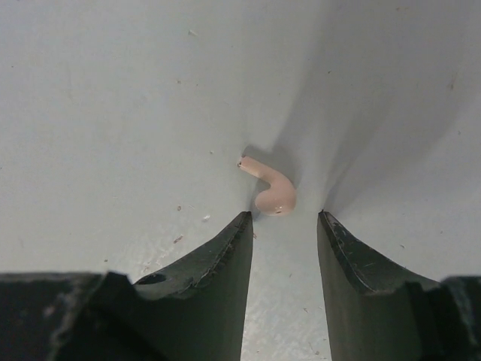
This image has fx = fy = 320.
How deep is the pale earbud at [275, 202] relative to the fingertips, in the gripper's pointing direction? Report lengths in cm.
0.5cm

